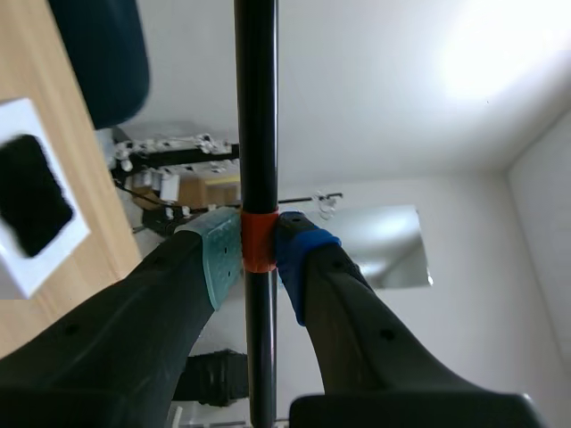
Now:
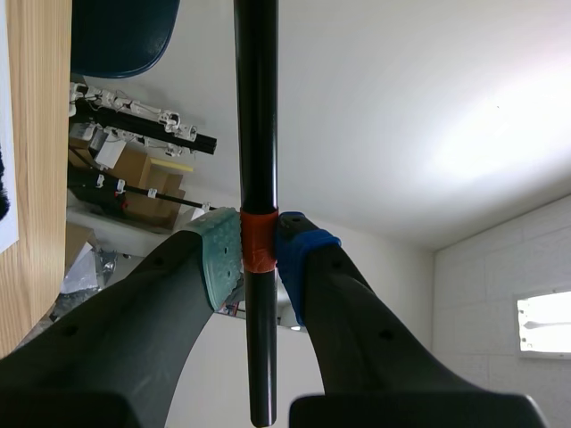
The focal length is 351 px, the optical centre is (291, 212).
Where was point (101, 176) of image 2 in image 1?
[168, 209]
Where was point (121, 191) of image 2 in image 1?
[188, 215]
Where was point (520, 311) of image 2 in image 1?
out of view
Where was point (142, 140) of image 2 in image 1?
[190, 168]
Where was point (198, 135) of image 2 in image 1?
[233, 146]
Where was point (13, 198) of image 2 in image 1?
[78, 204]
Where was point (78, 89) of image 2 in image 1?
[127, 146]
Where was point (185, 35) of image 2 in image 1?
[186, 66]
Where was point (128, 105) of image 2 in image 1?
[167, 143]
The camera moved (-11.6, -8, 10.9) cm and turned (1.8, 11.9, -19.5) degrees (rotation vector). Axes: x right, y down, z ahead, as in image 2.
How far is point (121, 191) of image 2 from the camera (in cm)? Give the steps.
Same point in image 1: (188, 215)
Lens distortion: small
Without the rotation = (188, 215) rotated by (-1.8, -11.9, 19.5) degrees = (108, 176)
Disparity in y = 176 - 191 = -15 px
Pixels from centre = 176 - 212 = -36 px
Depth = (focal length · move down - pixels from centre · move ahead) / disparity = (351 · (-8) - (-36) · 10.9) / (-15) = (-2808 - (-392.4)) / (-15) = -2415.6 / (-15) = 161.0 cm
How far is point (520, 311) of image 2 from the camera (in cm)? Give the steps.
Same point in image 1: out of view, so can't triangulate
Depth by eye ≈ 185.5 cm
